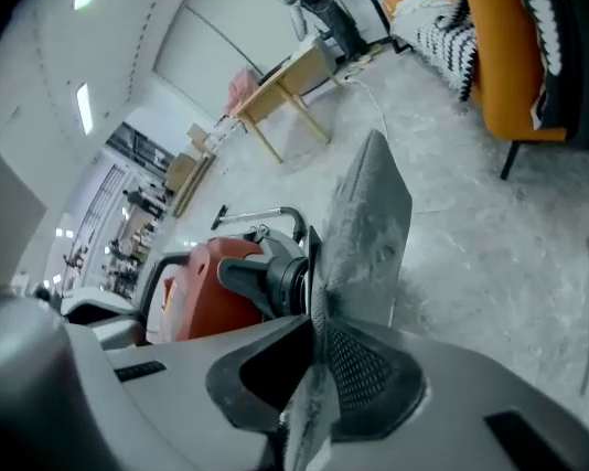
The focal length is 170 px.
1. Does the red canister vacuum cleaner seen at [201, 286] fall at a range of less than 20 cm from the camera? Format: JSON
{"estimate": true}
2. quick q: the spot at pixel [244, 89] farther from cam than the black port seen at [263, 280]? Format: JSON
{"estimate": true}
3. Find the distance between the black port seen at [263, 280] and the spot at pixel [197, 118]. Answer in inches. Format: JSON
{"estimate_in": 193.1}
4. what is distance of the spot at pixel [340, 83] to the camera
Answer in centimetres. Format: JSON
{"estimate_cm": 126.8}
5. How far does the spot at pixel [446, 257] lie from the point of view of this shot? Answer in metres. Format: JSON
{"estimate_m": 0.330}
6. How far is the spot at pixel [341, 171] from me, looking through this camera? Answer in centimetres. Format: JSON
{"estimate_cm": 72.7}
